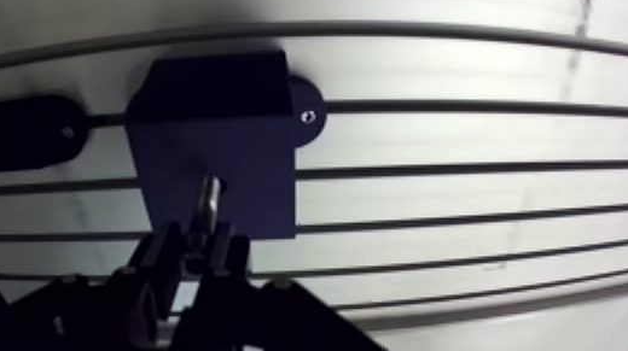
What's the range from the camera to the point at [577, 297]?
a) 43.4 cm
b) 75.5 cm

a

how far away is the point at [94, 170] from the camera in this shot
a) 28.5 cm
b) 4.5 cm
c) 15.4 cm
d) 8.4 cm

a

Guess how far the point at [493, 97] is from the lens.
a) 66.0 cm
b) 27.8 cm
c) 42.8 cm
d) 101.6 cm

b

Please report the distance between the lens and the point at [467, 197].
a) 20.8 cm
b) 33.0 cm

b

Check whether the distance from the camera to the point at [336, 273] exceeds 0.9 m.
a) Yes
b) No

b

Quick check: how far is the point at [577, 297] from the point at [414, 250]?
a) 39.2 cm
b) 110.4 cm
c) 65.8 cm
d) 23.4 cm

d

